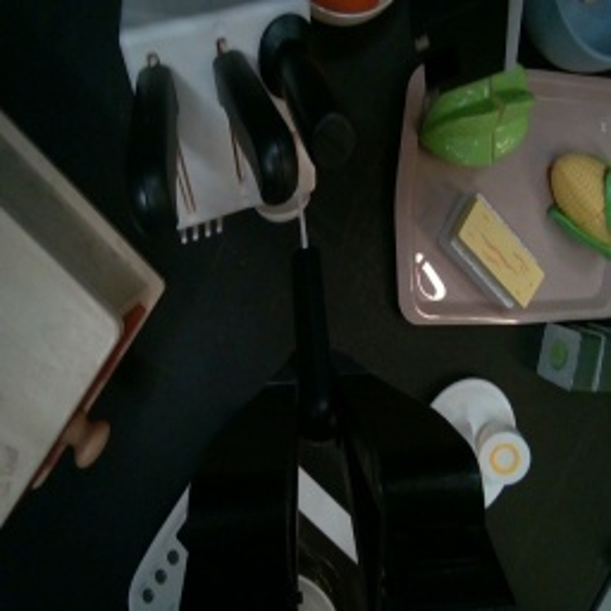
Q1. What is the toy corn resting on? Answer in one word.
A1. Tray

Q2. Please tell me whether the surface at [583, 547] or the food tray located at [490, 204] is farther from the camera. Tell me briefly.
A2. The surface at [583, 547], I'd say.

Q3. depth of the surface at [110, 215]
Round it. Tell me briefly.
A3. Roughly 26 cm from the viewpoint.

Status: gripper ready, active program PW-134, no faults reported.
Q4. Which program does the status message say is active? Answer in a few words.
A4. PW-134

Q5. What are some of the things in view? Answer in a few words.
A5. Toy corn, pinkish tray, black-handled utensils, wooden knob

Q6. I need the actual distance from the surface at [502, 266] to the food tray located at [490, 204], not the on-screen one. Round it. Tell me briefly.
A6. 5 cm

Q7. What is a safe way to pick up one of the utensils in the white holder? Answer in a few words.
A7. Grip its black handle

